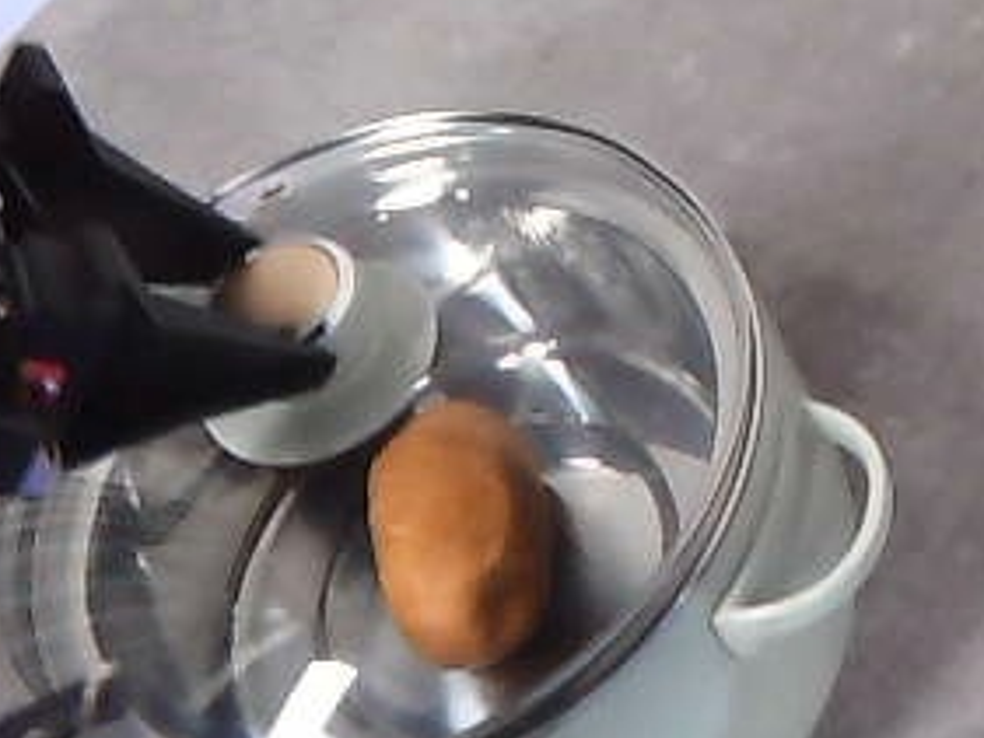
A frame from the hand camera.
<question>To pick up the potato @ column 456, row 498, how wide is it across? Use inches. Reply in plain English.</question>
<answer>Around 2.2 inches across.</answer>
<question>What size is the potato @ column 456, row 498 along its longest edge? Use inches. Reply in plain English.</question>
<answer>3.3 inches.</answer>
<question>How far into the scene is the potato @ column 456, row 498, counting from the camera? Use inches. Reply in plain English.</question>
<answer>Estimated at 19.0 inches.</answer>
